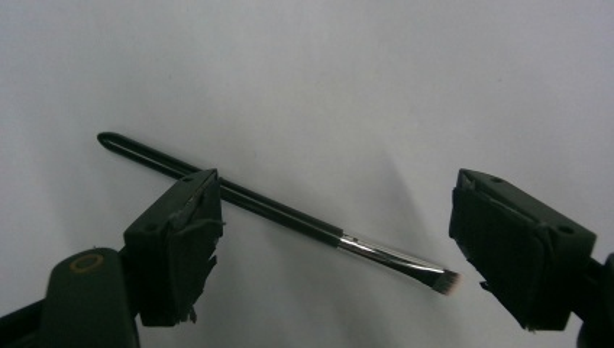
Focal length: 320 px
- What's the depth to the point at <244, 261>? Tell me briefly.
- 12.4 cm or so.
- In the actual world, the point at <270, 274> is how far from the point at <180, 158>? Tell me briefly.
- About 5.9 cm, straight-line.
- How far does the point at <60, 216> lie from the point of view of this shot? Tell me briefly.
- About 12.4 cm from the camera.
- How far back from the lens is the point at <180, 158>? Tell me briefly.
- I'd estimate 12.7 cm.
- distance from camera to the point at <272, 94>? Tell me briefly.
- The camera is 13.0 cm from the point at <272, 94>.
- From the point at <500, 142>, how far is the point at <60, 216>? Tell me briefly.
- I'd say 18.1 cm.
